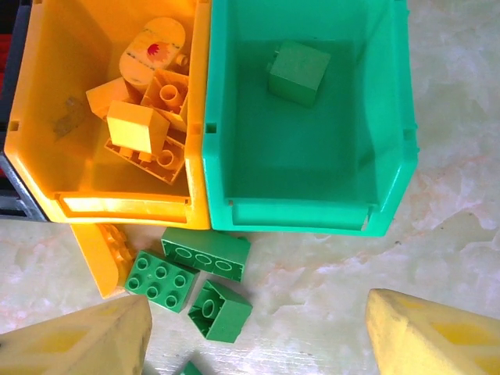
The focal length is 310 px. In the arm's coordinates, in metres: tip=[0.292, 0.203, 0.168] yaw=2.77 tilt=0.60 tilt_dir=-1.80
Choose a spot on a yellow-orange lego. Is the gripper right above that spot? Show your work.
Yellow-orange lego: at (137, 128)
Going straight down, the gripper lands at: (275, 263)
Error right in the picture ≈ -0.088 m
Error up in the picture ≈ 0.096 m
Picture right, in the arm's axes = (cos(yaw), sin(yaw)) = (cos(2.77), sin(2.77)) = (-0.932, 0.363)
Picture up, in the arm's axes = (-sin(yaw), cos(yaw)) = (-0.363, -0.932)
Move = error right * picture right + error up * picture up = -0.088 * (-0.932, 0.363) + 0.096 * (-0.363, -0.932) = (0.047, -0.121) m
Goal = tip + move = (0.292, 0.203) + (0.047, -0.121) = (0.339, 0.082) m
Length of the move = sqrt(0.047^2 + (-0.121)^2) = 0.130 m
Lined up (within 0.02 m)? 0.130 >= 0.02, so no
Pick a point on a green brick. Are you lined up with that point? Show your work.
Green brick: at (166, 281)
Going straight down, the gripper lands at: (275, 263)
Error right in the picture ≈ -0.083 m
Error up in the picture ≈ -0.011 m
Picture right, in the arm's axes = (cos(yaw), sin(yaw)) = (cos(2.77), sin(2.77)) = (-0.932, 0.363)
Picture up, in the arm's axes = (-sin(yaw), cos(yaw)) = (-0.363, -0.932)
Move = error right * picture right + error up * picture up = -0.083 * (-0.932, 0.363) + (-0.011) * (-0.363, -0.932) = (0.081, -0.020) m
Goal = tip + move = (0.292, 0.203) + (0.081, -0.020) = (0.373, 0.183) m
Length of the move = sqrt(0.081^2 + (-0.020)^2) = 0.083 m
Lined up (within 0.02 m)? 0.083 >= 0.02, so no
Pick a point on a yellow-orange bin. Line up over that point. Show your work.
Yellow-orange bin: at (79, 181)
Going straight down, the gripper lands at: (275, 263)
Error right in the picture ≈ -0.153 m
Error up in the picture ≈ 0.067 m
Picture right, in the arm's axes = (cos(yaw), sin(yaw)) = (cos(2.77), sin(2.77)) = (-0.932, 0.363)
Picture up, in the arm's axes = (-sin(yaw), cos(yaw)) = (-0.363, -0.932)
Move = error right * picture right + error up * picture up = -0.153 * (-0.932, 0.363) + 0.067 * (-0.363, -0.932) = (0.118, -0.118) m
Goal = tip + move = (0.292, 0.203) + (0.118, -0.118) = (0.410, 0.085) m
Length of the move = sqrt(0.118^2 + (-0.118)^2) = 0.167 m
Lined up before moving (within 0.02 m)? 0.167 >= 0.02, so no
